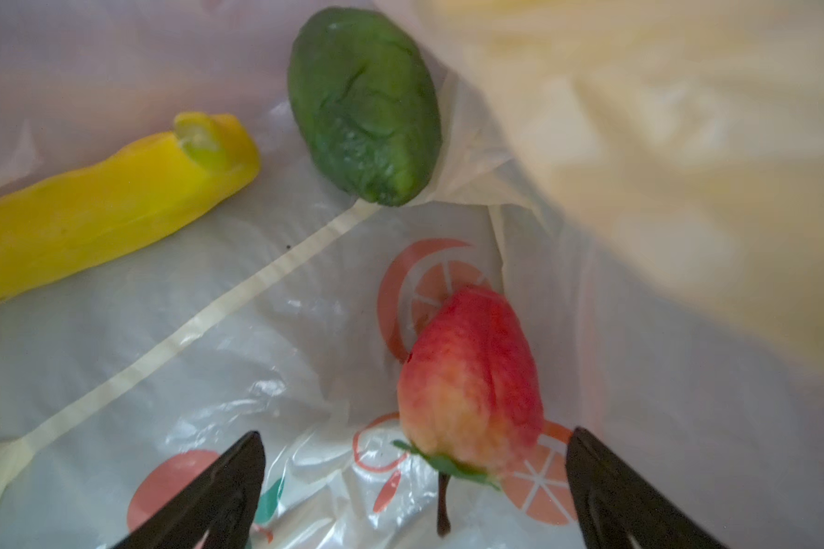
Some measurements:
If the arm adds an item to the right end of the row formed by the yellow banana located at [93, 217] and the dark green fruit located at [364, 105], which one does it go next to, the dark green fruit located at [364, 105] or the yellow banana located at [93, 217]?
(A) the yellow banana (B) the dark green fruit
Answer: B
Which is horizontally closer to the image's left edge, the dark green fruit located at [364, 105] or the yellow banana located at [93, 217]?
(A) the dark green fruit (B) the yellow banana
Answer: B
